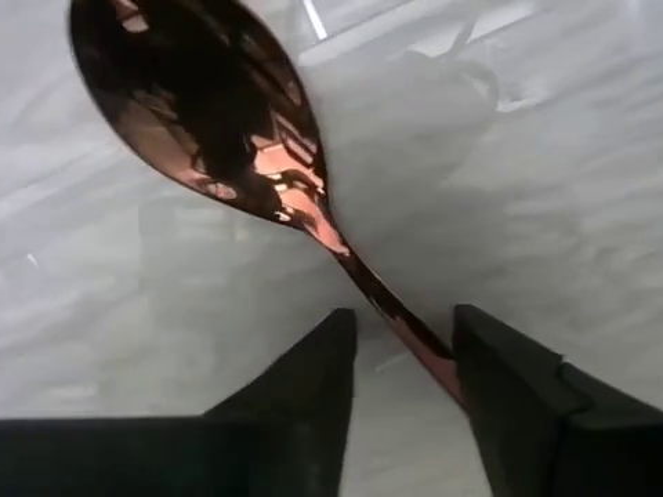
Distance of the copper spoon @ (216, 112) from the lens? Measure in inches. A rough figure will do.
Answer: It's 3 inches away.
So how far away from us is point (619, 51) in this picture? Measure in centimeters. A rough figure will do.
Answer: Approximately 8 centimeters.
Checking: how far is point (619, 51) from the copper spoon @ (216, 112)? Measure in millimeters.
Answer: Roughly 79 millimeters in a straight line.
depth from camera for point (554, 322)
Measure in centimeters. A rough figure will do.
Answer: Its depth is about 10 centimeters.
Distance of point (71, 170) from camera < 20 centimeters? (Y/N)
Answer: Y.
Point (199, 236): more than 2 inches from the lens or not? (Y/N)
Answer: Y.
